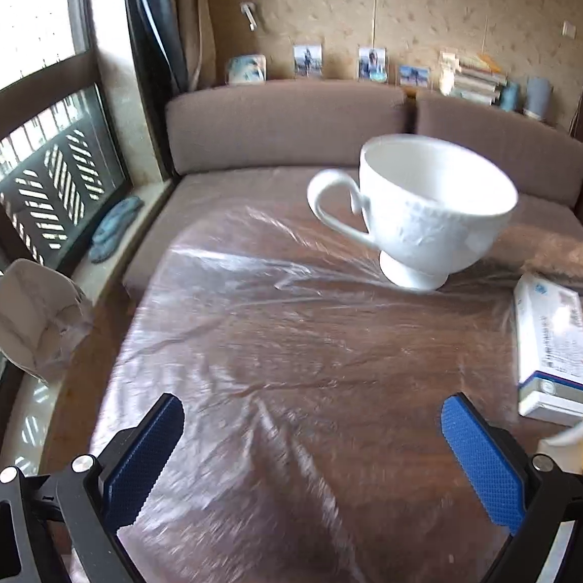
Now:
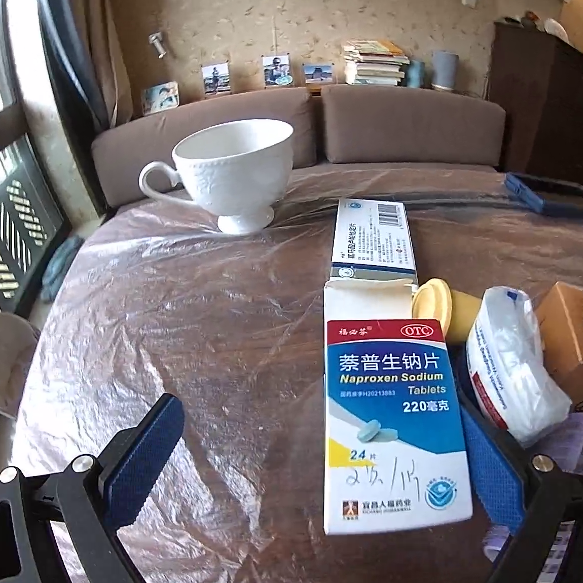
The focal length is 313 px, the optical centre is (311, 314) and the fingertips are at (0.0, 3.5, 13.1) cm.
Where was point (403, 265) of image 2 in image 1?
out of view
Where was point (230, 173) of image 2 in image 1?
[456, 232]
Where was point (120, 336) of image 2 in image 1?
[257, 415]
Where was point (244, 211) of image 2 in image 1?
[433, 270]
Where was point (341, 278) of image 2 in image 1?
[545, 394]
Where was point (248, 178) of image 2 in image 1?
[462, 240]
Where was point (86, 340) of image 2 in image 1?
[198, 406]
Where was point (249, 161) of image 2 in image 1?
[478, 224]
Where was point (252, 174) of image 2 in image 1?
[467, 237]
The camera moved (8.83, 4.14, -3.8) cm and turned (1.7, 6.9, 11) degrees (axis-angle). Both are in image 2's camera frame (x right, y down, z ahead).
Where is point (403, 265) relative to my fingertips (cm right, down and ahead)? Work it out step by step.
Match in image 1: out of view, so can't triangulate
Estimated depth ≈ 17.4 cm
Right of the camera ≈ 5.3 cm
Down from the camera ≈ -2.8 cm
From the fingertips = (right, down, depth) − fingertips = (5.3, -2.8, 17.4) − (0.0, 3.5, 13.1) = (5.3, -6.3, 4.3) cm
Would the fingertips close on that exact spot? no
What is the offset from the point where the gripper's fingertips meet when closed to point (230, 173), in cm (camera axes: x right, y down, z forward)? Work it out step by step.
Match in image 1: (456, 232)
Lens distortion: too large to triangulate
Estimated depth ≈ 16.7 cm
Right of the camera ≈ -4.8 cm
Down from the camera ≈ -8.4 cm
From the fingertips = (right, down, depth) − fingertips = (-4.8, -8.4, 16.7) − (0.0, 3.5, 13.1) = (-4.8, -11.9, 3.6) cm
Would the fingertips close on that exact spot? no
